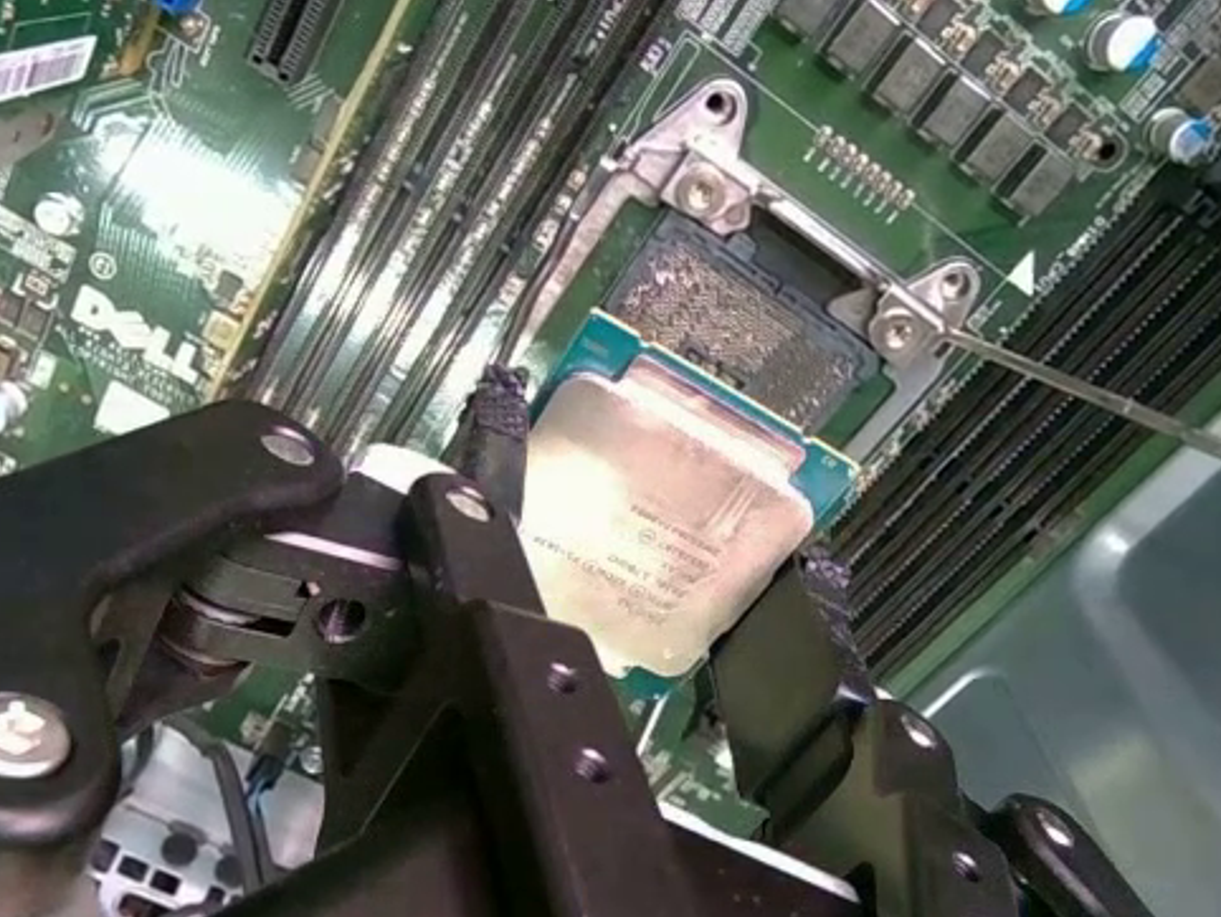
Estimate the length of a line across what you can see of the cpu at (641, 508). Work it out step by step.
Actual span ≈ 4.1 cm
Opposite edges: (528, 438), (764, 586)
Span in pixels = √((764 - 528)² + (586 - 438)²) = 279 px
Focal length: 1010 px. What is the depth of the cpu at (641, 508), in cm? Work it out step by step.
Depth = focal length × actual span / span in pixels = 1010 × 4.1 / 279 = 14.8 cm
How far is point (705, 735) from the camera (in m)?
0.230
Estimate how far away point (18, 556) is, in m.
0.073
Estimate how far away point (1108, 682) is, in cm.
19.8
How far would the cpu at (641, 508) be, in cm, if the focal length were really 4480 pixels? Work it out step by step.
Depth = focal length × actual span / span in pixels = 4480 × 4.1 / 279 = 65.8 cm
